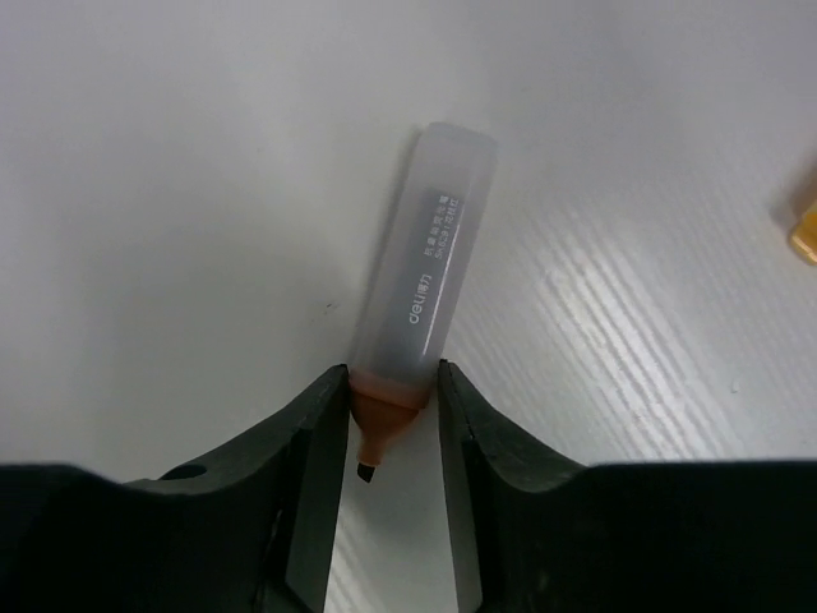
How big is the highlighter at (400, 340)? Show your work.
Actual size ≈ 10.5 cm
Edges: (361, 477), (462, 128)
Apparent size = sqrt((462 - 361)^2 + (477 - 128)^2) = 363 px
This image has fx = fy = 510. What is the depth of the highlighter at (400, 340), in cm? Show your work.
Depth = focal length * actual size / apparent size = 510 * 10.5 / 363 = 14.8 cm
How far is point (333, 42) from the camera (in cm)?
14.6
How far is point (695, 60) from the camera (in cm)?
14.6
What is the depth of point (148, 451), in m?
0.15
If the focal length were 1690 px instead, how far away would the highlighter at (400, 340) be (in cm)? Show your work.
Depth = focal length * actual size / apparent size = 1690 * 10.5 / 363 = 48.9 cm
